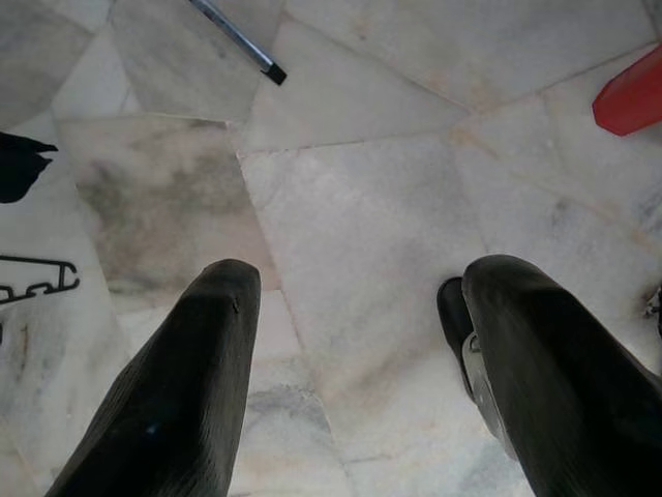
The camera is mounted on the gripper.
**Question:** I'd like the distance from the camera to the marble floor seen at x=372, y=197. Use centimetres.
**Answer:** about 64.9 cm

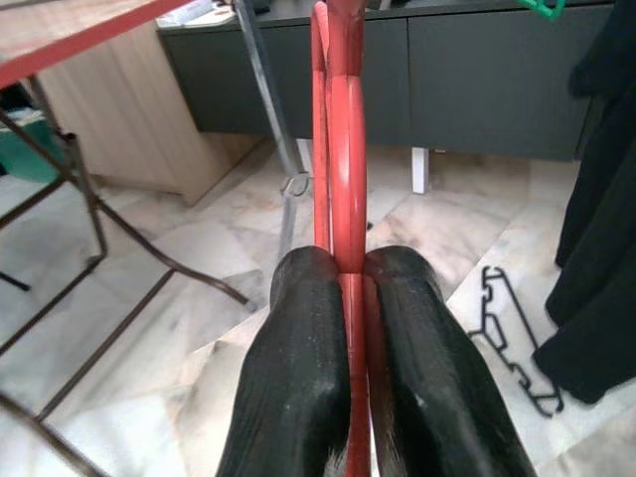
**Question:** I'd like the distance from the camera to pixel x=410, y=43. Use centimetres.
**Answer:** about 89.3 cm

